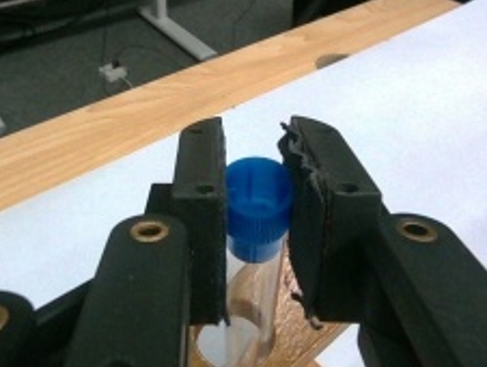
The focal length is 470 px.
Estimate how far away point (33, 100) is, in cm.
144.4
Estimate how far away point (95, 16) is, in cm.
190.8
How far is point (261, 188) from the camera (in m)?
0.089
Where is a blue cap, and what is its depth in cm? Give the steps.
Pixel: (259, 188)
Endpoints: (259, 158), (259, 262)
Apparent size = 262 - 158 = 104 px
Real size ~ 2.0 cm
Distance from the camera = focal length * real size / apparent size = 470 * 2.0 / 104 = 9.0 cm
